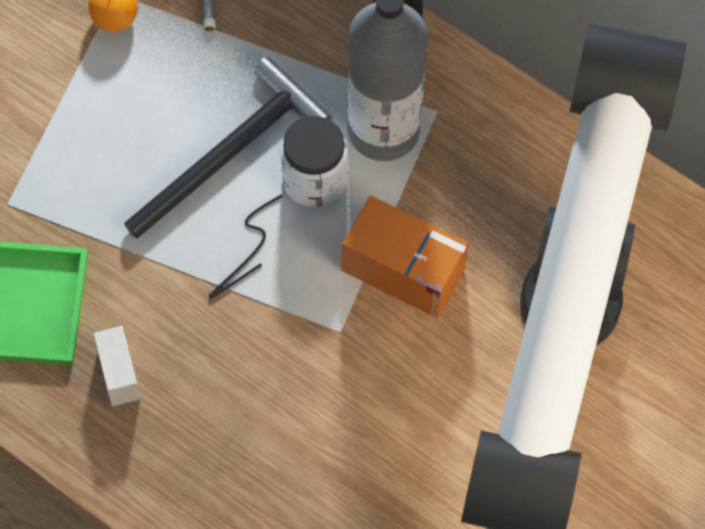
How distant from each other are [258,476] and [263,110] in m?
0.453

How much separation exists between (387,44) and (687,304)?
0.488 meters

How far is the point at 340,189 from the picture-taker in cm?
261.3

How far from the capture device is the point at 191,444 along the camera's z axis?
251.0cm

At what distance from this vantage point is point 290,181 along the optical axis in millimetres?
2580

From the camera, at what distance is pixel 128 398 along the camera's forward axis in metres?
2.518

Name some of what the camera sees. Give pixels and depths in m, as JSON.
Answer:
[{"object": "jar", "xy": [314, 161], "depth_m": 2.538}]

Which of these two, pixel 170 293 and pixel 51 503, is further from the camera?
pixel 51 503

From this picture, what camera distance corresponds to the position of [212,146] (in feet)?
8.716

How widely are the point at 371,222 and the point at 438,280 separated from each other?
0.105m

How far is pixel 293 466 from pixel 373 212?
1.007 ft

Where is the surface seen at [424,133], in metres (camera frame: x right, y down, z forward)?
(0.087, -0.159, 2.666)

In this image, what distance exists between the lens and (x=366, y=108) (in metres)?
2.538

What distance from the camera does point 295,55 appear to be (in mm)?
2708

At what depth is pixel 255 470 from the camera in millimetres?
2498

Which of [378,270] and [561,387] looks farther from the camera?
[378,270]

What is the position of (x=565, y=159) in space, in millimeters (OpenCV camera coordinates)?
(257, -127, 2655)

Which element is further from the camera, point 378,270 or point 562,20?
point 562,20
